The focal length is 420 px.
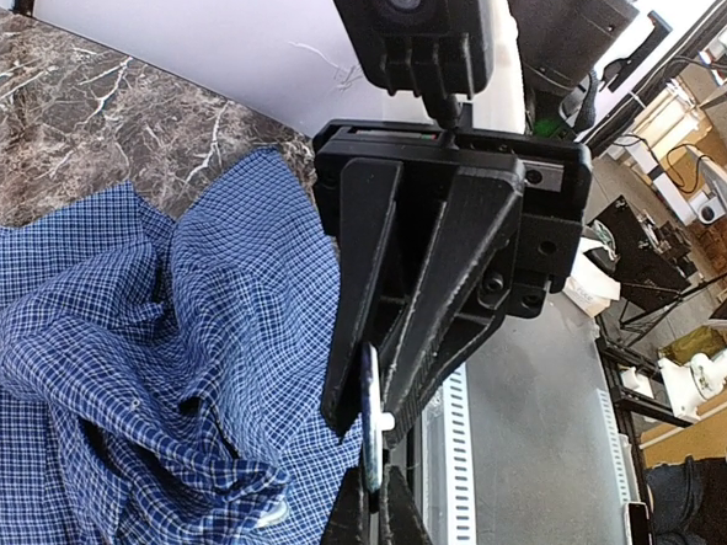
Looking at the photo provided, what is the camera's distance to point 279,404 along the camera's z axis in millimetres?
305

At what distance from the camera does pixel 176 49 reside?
57.0 cm

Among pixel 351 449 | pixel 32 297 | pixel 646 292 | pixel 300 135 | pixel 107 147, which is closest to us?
pixel 32 297

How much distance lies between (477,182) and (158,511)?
0.523 ft

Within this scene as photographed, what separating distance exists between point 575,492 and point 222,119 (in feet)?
2.346

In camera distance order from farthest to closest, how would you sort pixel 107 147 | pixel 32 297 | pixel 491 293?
1. pixel 107 147
2. pixel 32 297
3. pixel 491 293

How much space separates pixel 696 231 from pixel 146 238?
5724 millimetres

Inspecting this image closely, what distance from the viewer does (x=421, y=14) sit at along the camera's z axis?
88 millimetres

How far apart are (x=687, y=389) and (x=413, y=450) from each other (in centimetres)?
80.1

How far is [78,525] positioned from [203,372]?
184 mm

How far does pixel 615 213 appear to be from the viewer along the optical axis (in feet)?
10.860

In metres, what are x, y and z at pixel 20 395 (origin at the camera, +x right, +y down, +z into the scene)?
(-0.227, 0.083, 0.207)

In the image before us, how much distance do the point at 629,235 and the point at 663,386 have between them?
2.876 m

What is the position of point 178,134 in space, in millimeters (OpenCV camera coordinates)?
(-231, -173, 476)

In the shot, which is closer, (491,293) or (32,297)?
(491,293)

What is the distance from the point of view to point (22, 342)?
6.86 inches

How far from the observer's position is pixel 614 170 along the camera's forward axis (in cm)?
428.9

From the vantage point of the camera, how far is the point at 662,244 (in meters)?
3.227

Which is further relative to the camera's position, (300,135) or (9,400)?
(300,135)

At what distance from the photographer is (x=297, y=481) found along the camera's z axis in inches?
11.35

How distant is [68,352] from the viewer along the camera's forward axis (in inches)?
6.68

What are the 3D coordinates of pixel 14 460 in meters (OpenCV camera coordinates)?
(-0.244, 0.134, 0.204)
